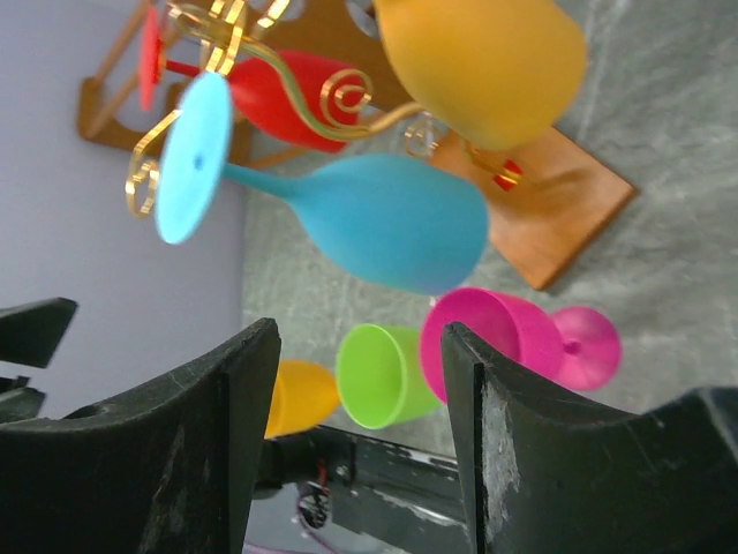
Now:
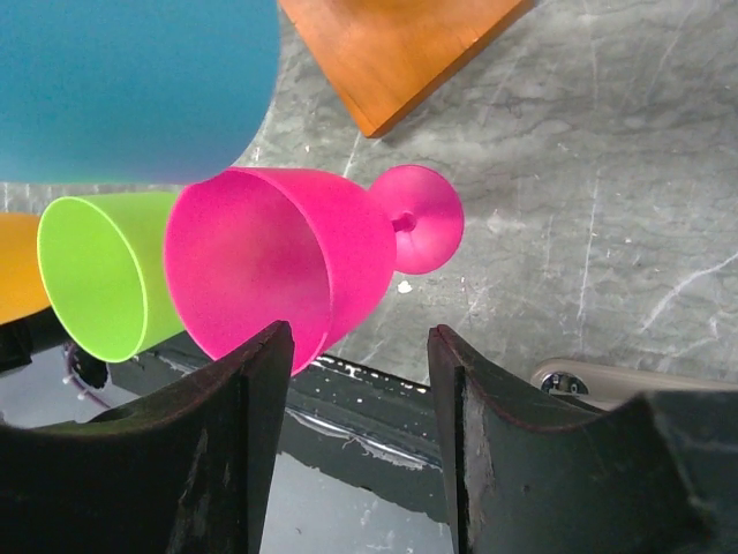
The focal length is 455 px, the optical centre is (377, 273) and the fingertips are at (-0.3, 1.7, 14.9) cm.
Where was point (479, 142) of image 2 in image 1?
[621, 283]
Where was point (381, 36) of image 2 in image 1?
[539, 226]
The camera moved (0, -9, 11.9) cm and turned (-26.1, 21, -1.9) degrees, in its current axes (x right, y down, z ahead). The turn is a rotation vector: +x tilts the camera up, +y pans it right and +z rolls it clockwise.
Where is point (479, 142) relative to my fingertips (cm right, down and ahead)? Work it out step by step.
Match in image 1: (621, 283)
Lens distortion: small
Without the rotation = (621, 283) rotated by (26.1, -21, 1.9) degrees = (447, 78)
Shift in y = 78 - 142 = -64 px
Pixels from centre = 78 - 273 = -195 px
Depth = (focal length * move down - pixels from centre * move ahead) / shift = (455 * (-9) - (-195) * 11.9) / (-64) = (-4095 - (-2320.5)) / (-64) = -1774.5 / (-64) = 27.7 cm
Right of the camera = (x - centre x) * depth / focal length = (479 - 377) * 27.7 / 455 = 6.2 cm
Down from the camera = (y - centre y) * depth / focal length = (142 - 273) * 27.7 / 455 = -8.0 cm
Offset = (right, down, depth) - fingertips = (6.2, -8.0, 27.7) - (-0.3, 1.7, 14.9) = (6.5, -9.7, 12.8) cm
Between the fingers? no
